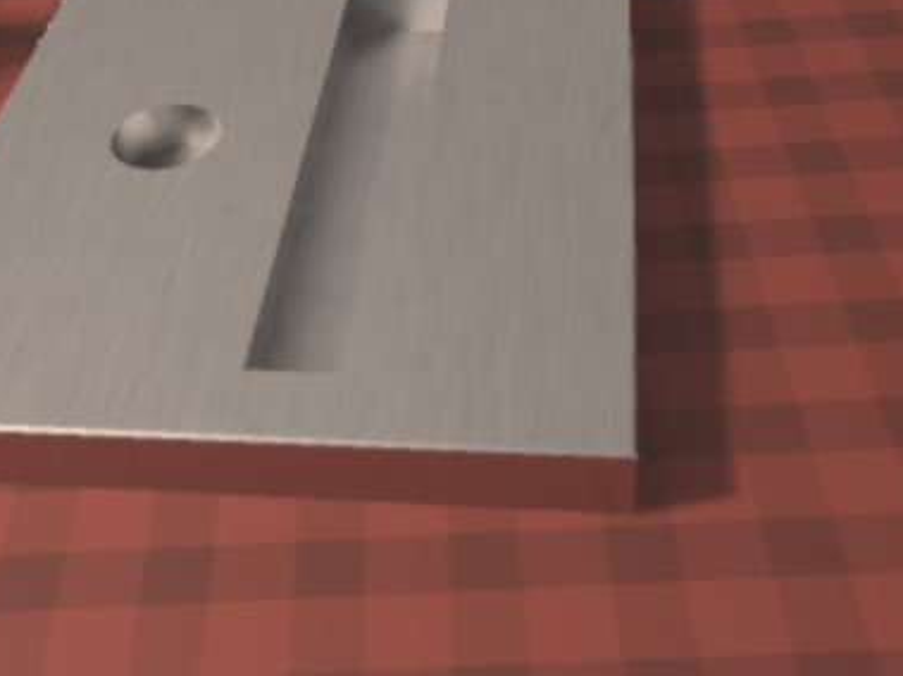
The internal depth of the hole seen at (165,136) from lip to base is 0.9 centimeters.
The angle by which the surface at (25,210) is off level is 0 degrees.
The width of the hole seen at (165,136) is 2.0 centimeters.
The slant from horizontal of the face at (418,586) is 0 degrees.
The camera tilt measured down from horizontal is 44 degrees.
